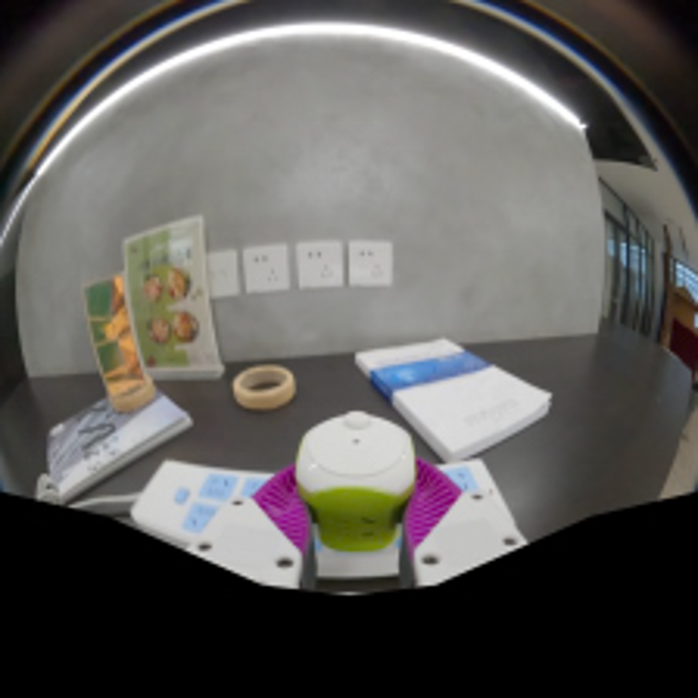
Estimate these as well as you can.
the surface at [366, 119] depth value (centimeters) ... 42
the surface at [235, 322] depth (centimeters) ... 52
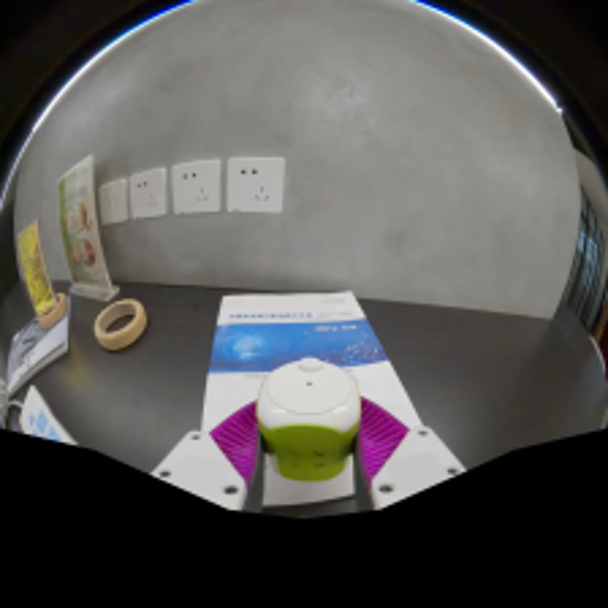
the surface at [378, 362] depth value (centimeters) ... 27
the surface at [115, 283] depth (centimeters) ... 41
